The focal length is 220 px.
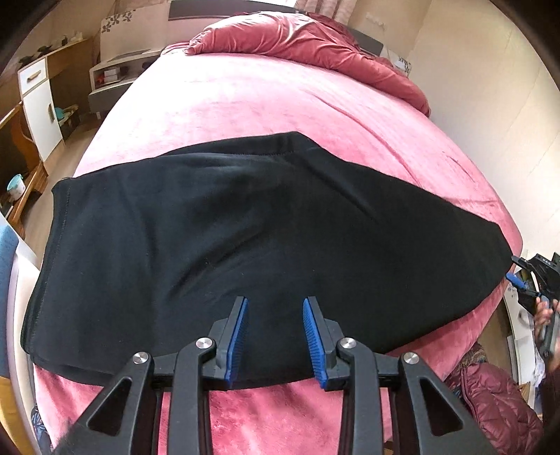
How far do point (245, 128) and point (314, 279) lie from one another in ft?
0.754

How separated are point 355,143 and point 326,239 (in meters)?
0.236

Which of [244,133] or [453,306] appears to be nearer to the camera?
[453,306]

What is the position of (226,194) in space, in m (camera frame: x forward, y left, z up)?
(0.177, 0.040, 0.042)

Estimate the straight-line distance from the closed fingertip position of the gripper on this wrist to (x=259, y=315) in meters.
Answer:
0.021

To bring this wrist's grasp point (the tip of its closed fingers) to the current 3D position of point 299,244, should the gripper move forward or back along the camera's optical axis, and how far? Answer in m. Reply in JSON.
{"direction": "forward", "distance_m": 0.046}

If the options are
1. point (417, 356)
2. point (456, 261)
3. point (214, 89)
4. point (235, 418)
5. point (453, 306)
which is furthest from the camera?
point (214, 89)

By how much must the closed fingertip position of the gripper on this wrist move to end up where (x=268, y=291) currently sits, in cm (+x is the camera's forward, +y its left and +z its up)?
(2.1, 0.4, 0.1)

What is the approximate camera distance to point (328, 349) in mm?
75

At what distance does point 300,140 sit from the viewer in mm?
234

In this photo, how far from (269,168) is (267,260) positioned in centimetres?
9.2

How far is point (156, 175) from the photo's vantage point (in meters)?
0.169

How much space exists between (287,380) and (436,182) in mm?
450

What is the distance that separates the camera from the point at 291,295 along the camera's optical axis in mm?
154

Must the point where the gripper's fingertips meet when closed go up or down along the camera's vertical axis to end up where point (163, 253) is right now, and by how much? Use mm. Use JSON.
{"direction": "up", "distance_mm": 28}

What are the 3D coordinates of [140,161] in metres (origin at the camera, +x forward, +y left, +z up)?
(0.176, 0.136, 0.083)

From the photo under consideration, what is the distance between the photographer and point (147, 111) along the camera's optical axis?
274mm

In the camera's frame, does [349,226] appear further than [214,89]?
No

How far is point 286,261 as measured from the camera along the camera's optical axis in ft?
0.547

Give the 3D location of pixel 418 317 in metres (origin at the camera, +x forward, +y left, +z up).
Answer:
(0.163, -0.136, -0.070)

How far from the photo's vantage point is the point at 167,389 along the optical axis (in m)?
0.063

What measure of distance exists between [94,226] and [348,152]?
0.338 meters

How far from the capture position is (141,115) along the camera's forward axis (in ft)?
0.874

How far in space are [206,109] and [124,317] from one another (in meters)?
0.322

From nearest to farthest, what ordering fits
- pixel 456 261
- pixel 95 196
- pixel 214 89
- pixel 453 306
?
pixel 95 196
pixel 453 306
pixel 456 261
pixel 214 89

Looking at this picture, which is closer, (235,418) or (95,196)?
(235,418)

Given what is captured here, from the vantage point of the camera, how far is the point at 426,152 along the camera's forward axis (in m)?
0.435
